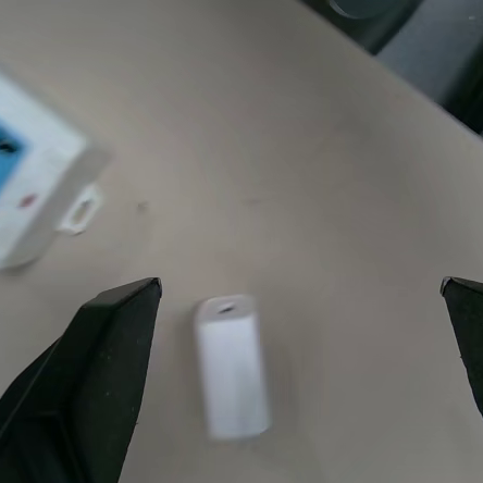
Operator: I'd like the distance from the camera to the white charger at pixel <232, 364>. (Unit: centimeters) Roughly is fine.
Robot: 17 cm
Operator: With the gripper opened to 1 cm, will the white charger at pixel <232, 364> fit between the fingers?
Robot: no
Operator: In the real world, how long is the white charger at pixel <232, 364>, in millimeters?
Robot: 57 mm
